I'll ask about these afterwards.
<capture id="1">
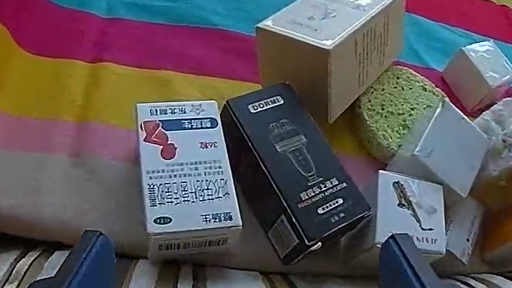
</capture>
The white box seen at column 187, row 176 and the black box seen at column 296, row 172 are 5.0 cm apart.
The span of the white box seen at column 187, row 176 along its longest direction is 7.0 cm.
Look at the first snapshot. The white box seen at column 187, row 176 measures 4.0 cm across.
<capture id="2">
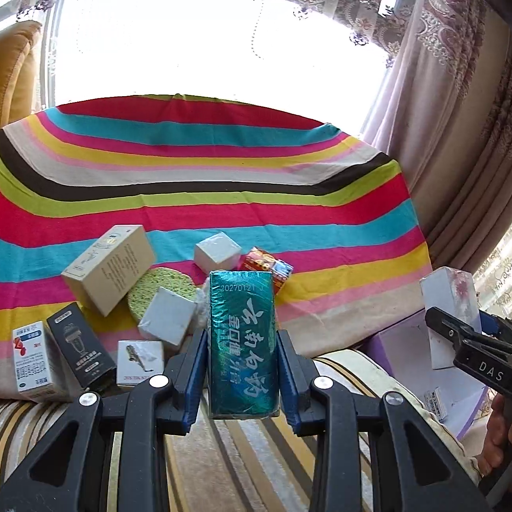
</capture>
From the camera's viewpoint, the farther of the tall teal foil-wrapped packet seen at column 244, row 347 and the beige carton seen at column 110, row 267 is the beige carton.
